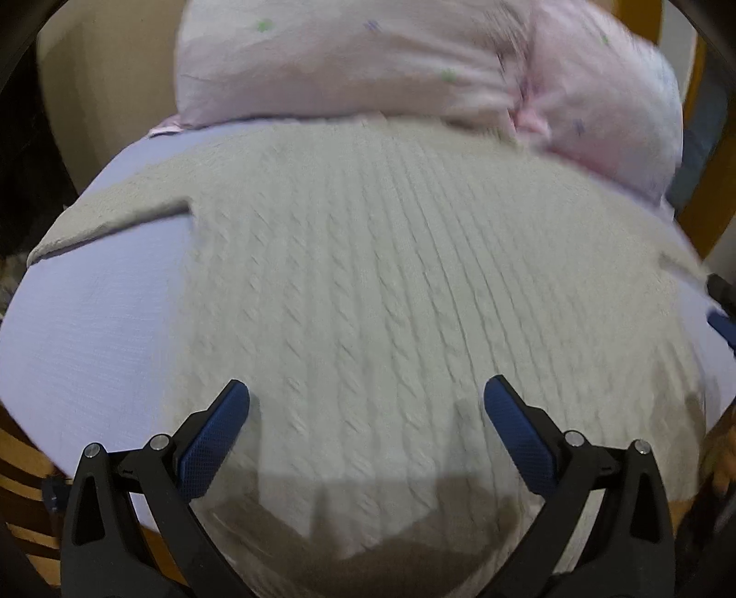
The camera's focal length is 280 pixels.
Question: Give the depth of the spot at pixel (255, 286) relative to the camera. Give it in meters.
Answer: Estimated at 0.163 meters.

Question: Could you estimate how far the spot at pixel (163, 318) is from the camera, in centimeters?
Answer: 14.9 centimeters from the camera.

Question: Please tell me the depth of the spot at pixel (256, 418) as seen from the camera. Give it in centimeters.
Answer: Roughly 11.9 centimeters.

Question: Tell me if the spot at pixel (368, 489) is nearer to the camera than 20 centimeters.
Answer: yes

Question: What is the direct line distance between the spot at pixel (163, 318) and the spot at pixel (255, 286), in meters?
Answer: About 0.069 meters.

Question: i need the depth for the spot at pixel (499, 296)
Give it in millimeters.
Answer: 172 millimeters, roughly.

